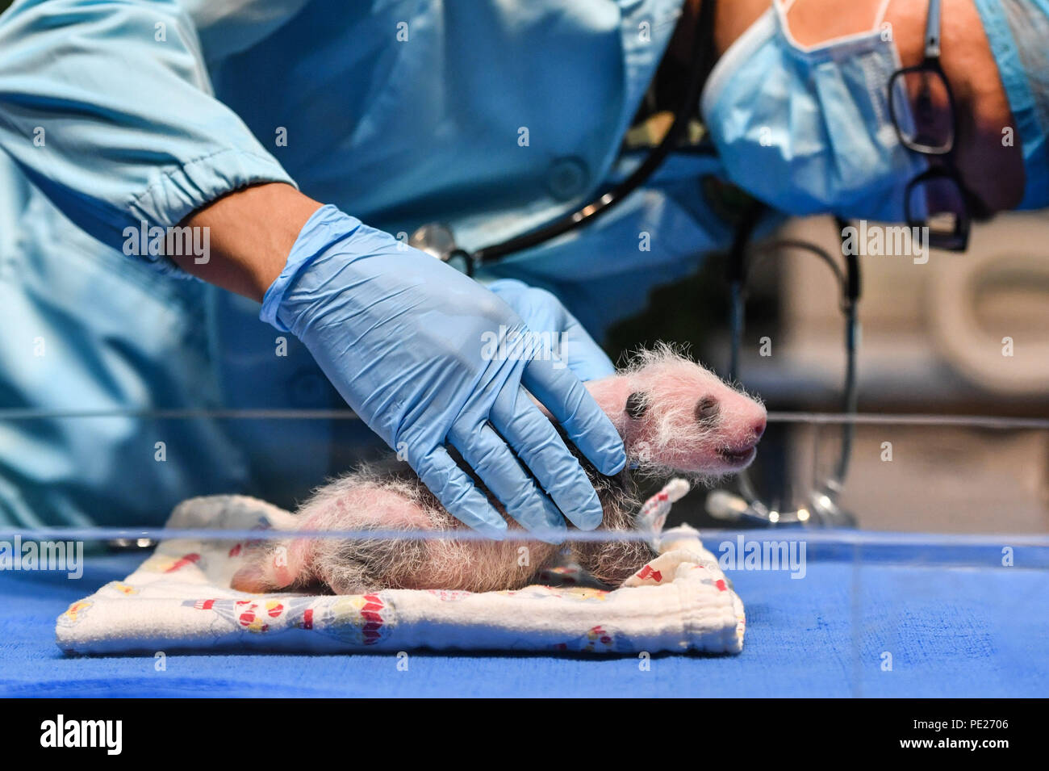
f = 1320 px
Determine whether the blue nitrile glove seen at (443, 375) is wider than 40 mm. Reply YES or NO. YES
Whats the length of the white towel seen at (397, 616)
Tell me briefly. A ruler laid along the white towel seen at (397, 616) would read about 291 mm.
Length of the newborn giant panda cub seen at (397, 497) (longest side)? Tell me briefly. The length of the newborn giant panda cub seen at (397, 497) is about 260 mm.
